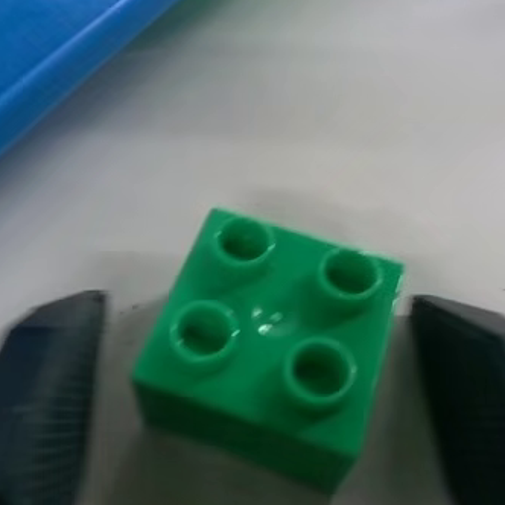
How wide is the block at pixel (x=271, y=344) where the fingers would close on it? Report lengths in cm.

3.0

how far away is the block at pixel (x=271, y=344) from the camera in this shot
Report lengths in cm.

8.3

